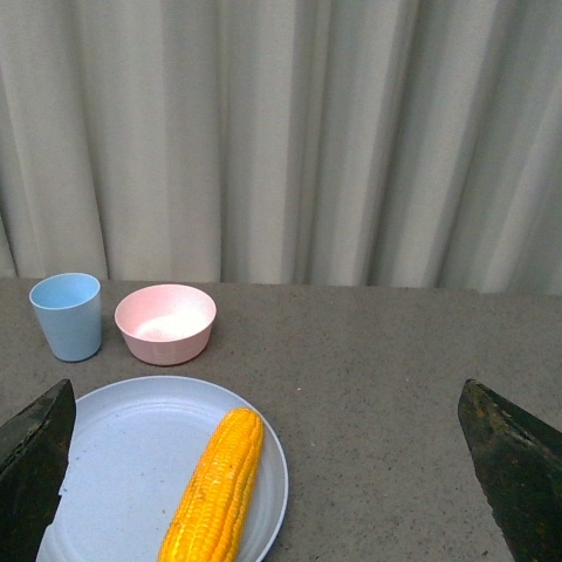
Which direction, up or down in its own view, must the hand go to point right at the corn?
Down.

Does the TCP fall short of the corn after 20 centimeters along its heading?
No.

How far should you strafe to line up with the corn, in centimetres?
Left by 1.0 centimeters.

